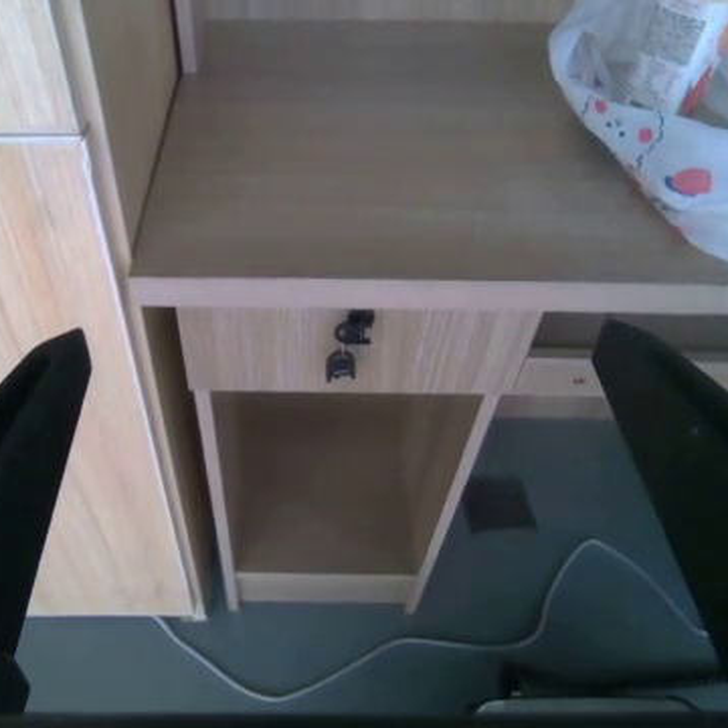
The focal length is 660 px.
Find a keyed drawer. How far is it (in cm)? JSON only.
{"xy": [257, 350], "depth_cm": 55.6}
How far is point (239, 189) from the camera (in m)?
0.56
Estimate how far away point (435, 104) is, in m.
0.65
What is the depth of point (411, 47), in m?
0.72
